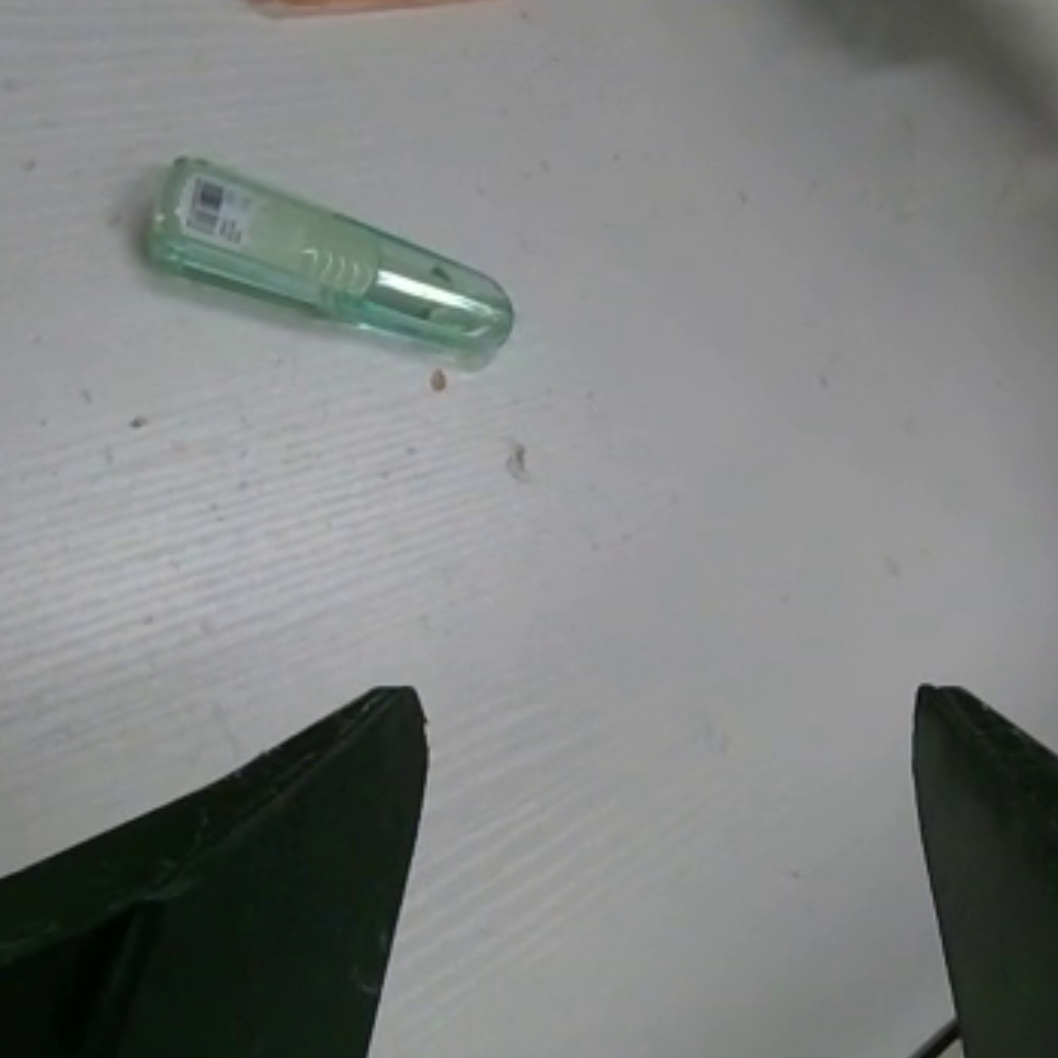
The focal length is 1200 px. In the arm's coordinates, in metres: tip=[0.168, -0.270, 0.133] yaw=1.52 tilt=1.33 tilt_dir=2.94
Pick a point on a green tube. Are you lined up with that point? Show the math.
Green tube: at (227, 230)
Spot straight below the gripper: (367, 865)
Gap right in the picture ≈ -0.051 m
Gap up in the picture ≈ 0.131 m
Picture right, in the arm's axes = (cos(yaw), sin(yaw)) = (cos(1.52), sin(1.52)) = (0.051, 0.999)
Picture up, in the arm's axes = (-sin(yaw), cos(yaw)) = (-0.999, 0.051)
Move = gap right × picture right + gap up × picture up = -0.051 × (0.051, 0.999) + 0.131 × (-0.999, 0.051) = (-0.133, -0.044) m
Target = tip + move = (0.168, -0.270) + (-0.133, -0.044) = (0.035, -0.314) m
Distance to move = √((-0.133)² + (-0.044)²) = 0.140 m
Lined up (within 0.02 m)? 0.140 ≥ 0.02, so no
